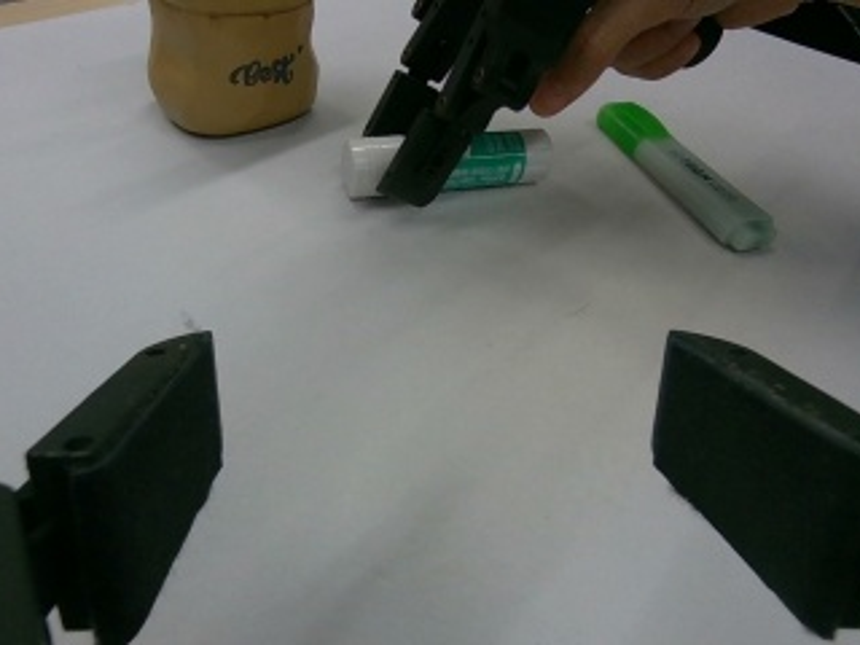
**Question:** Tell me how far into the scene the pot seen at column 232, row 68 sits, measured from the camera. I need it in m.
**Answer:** About 0.265 m.

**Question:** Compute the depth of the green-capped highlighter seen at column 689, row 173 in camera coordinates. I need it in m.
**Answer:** It's roughly 0.286 m from the lens.

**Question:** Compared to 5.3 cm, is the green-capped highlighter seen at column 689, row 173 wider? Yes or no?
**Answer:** No.

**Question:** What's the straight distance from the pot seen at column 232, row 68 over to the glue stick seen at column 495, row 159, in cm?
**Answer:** Approximately 12.7 cm.

